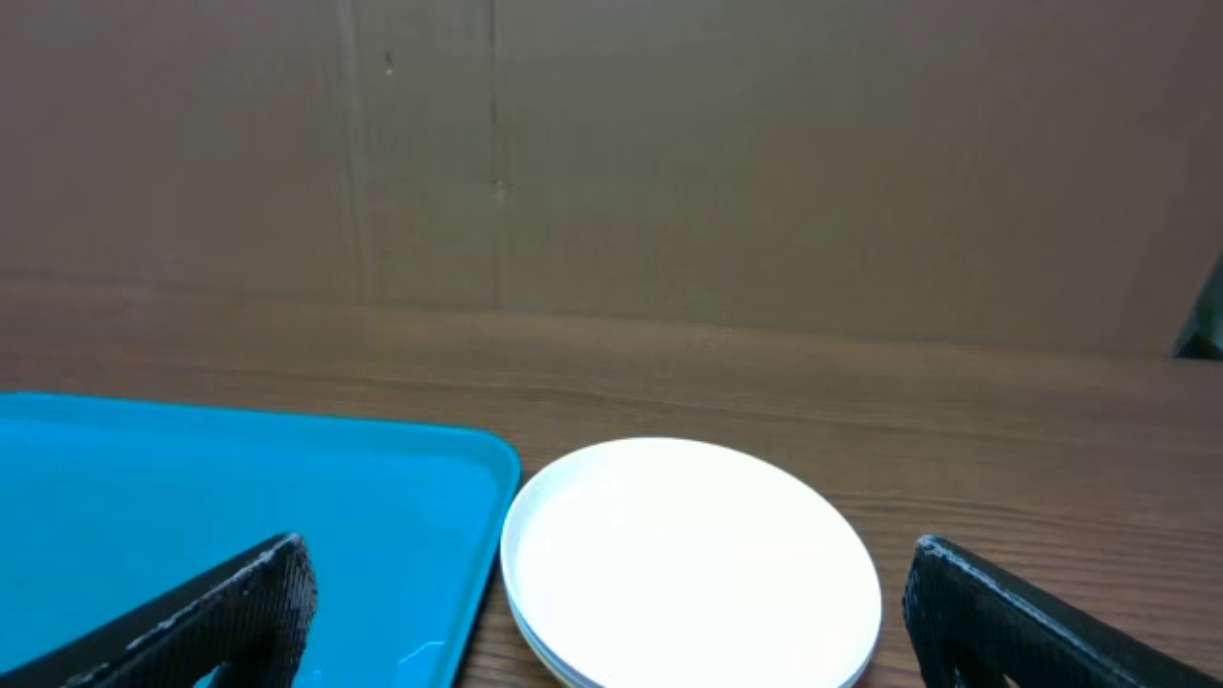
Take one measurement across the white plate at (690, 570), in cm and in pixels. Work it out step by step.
Real size ≈ 18.5 cm
Edge pixels: (503, 563), (870, 560)
Size in pixels = √((870 - 503)² + (563 - 560)²) = 367 px
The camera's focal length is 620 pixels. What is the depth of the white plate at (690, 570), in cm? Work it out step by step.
Depth = focal length · real size / size in pixels = 620 · 18.5 / 367 = 31.3 cm
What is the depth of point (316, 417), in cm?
43.1
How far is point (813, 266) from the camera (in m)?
0.61
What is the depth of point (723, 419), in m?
0.47
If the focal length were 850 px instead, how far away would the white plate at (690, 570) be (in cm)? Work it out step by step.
Depth = focal length · real size / size in pixels = 850 · 18.5 / 367 = 42.8 cm
